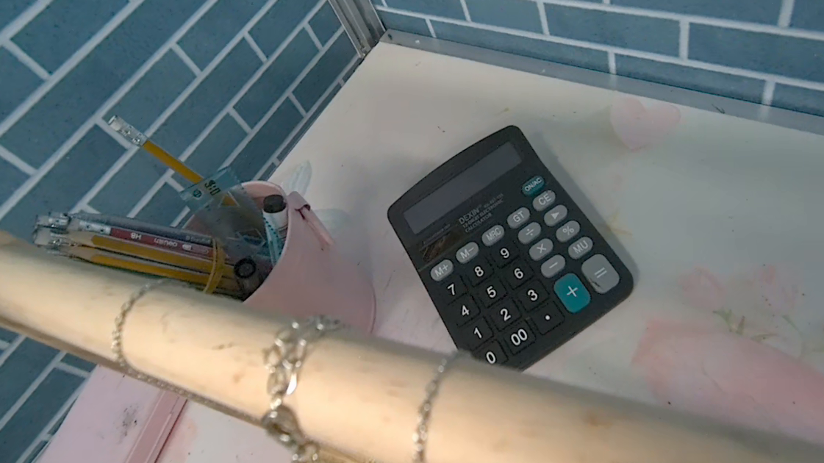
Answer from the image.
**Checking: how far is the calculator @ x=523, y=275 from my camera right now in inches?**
13.2 inches.

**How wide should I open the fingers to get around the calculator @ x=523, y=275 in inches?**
4.8 inches.

